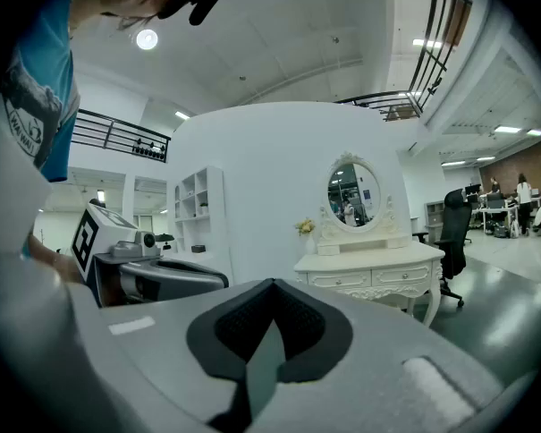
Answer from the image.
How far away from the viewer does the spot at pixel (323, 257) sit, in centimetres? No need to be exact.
98
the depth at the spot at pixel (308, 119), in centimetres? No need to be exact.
121
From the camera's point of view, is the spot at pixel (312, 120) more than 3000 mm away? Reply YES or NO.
NO.
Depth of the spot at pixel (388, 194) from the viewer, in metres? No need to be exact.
0.89
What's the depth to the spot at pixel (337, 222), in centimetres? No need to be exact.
109
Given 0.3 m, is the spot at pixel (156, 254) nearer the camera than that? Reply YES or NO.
YES.
